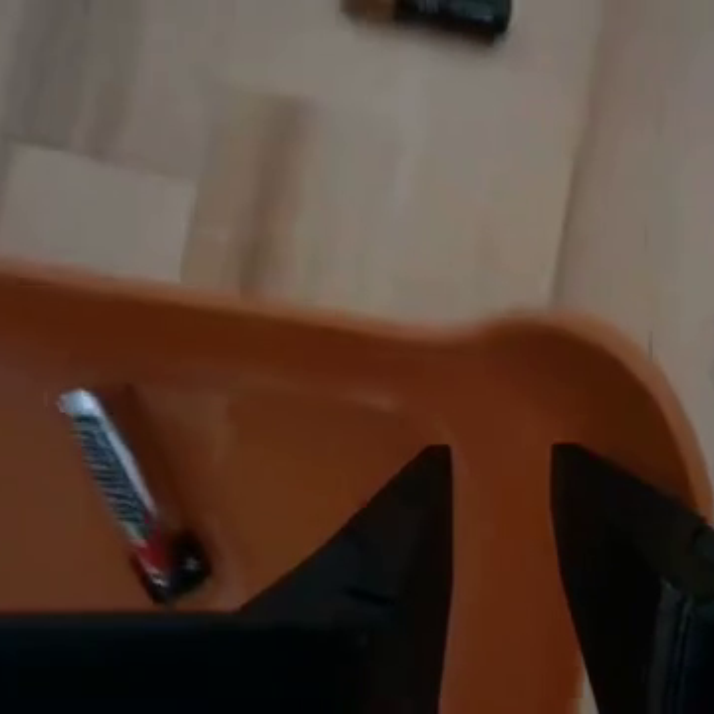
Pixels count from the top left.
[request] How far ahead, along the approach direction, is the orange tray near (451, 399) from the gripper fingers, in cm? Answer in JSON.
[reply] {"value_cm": 4.4}
